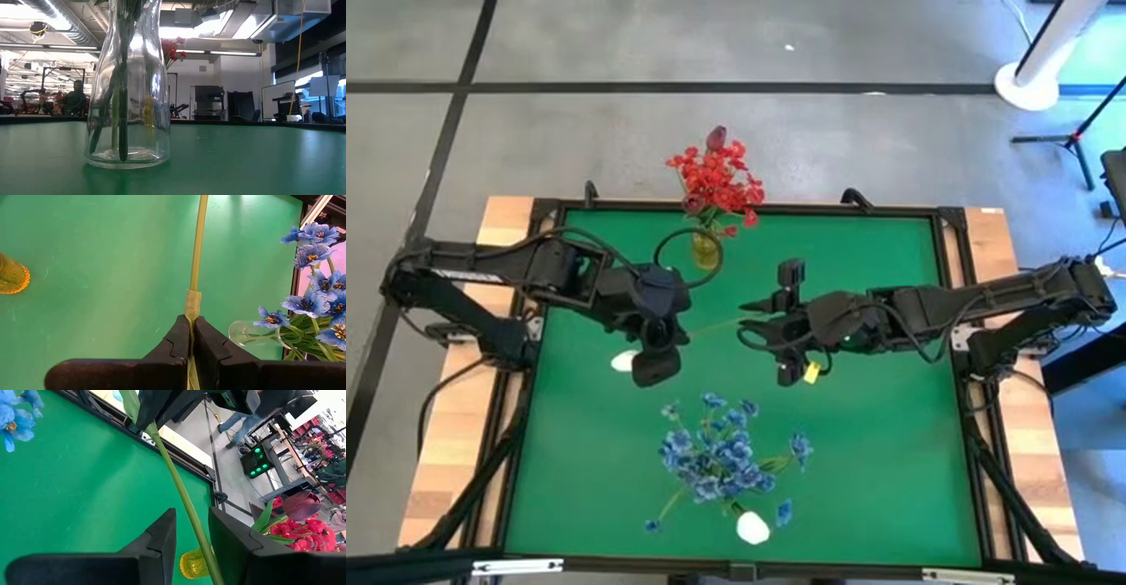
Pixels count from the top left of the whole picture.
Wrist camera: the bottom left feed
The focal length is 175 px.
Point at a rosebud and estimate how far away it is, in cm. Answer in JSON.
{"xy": [303, 505], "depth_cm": 22.4}
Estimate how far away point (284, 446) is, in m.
3.26
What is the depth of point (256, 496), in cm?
306.7
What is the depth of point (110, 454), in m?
0.47
